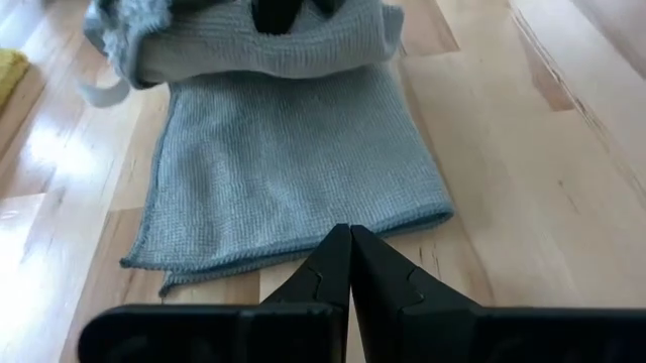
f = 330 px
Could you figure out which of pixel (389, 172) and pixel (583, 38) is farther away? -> pixel (583, 38)
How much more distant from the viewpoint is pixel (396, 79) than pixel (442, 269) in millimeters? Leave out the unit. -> 69
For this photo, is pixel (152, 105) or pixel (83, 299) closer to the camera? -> pixel (83, 299)
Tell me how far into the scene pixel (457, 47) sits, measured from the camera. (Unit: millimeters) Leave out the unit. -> 223
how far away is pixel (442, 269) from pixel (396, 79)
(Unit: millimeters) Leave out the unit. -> 127
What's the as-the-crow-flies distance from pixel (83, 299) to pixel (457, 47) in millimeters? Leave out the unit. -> 264
